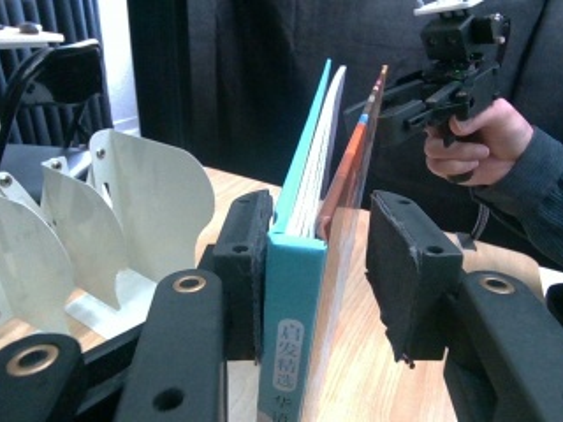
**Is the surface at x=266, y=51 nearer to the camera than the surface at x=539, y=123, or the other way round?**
the surface at x=539, y=123

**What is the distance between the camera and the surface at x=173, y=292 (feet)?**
0.2 feet

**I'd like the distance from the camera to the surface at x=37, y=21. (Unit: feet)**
6.4 feet

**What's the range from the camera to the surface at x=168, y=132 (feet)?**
5.2 feet

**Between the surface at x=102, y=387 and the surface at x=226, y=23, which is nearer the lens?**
the surface at x=102, y=387

